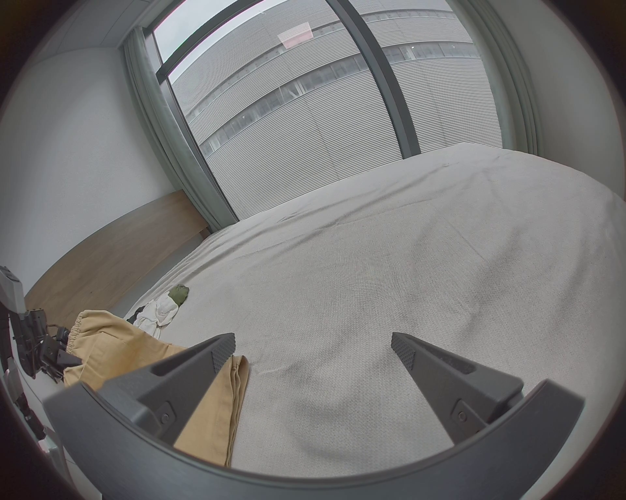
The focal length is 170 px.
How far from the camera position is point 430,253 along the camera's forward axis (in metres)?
0.194

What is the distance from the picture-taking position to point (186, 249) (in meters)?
1.120

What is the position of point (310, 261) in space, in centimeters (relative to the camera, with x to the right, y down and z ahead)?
(-0.3, 1.9, 30.6)

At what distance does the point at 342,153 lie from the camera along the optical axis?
0.986m

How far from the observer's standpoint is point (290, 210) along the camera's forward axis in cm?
75.9

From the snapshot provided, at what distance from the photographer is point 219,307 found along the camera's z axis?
30.7cm

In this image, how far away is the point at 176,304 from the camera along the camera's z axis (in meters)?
0.395

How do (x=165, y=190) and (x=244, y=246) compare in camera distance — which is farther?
(x=165, y=190)

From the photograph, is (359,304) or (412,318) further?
(359,304)

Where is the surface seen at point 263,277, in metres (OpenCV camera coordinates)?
(-0.097, 0.052, 0.330)

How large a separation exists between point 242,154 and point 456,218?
4.278 ft

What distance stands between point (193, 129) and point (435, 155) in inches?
66.22

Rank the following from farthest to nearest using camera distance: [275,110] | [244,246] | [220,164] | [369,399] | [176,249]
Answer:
[220,164]
[176,249]
[275,110]
[244,246]
[369,399]

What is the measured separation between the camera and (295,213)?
66.9 centimetres

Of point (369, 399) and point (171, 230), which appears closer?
point (369, 399)

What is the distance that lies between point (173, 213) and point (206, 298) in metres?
1.085

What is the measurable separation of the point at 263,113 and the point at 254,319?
124.6cm

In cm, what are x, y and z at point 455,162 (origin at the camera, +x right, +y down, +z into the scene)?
(51.3, -32.1, 45.1)

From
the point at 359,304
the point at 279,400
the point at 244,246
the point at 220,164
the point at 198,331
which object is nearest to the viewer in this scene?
the point at 279,400

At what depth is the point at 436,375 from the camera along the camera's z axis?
0.160 feet

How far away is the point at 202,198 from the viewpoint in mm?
1137

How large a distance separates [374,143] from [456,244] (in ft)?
3.349

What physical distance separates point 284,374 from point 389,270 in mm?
171
